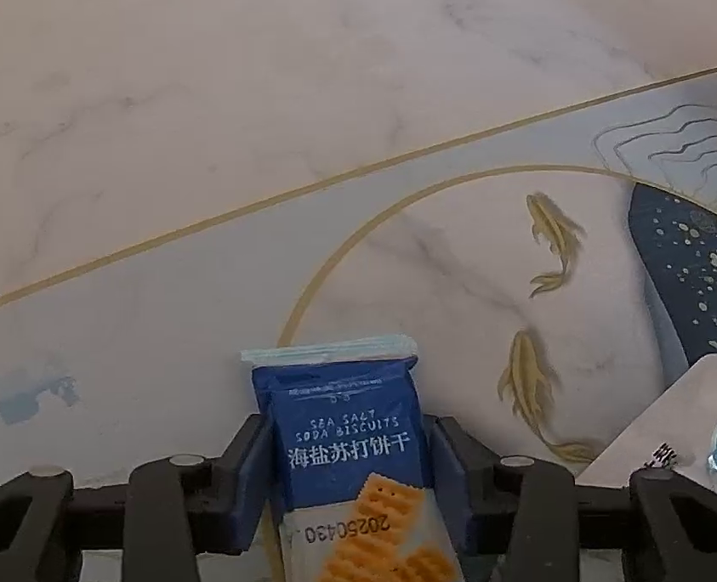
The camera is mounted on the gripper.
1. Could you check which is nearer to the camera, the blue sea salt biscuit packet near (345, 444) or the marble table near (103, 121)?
the blue sea salt biscuit packet
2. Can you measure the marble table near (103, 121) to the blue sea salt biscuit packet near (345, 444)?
18.6 centimetres
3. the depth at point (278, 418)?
14.4 centimetres
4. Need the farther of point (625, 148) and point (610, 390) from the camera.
point (625, 148)
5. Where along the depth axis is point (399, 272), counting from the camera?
21.2 centimetres
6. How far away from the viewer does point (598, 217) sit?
23.9 centimetres
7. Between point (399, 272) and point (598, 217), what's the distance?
8.9 centimetres
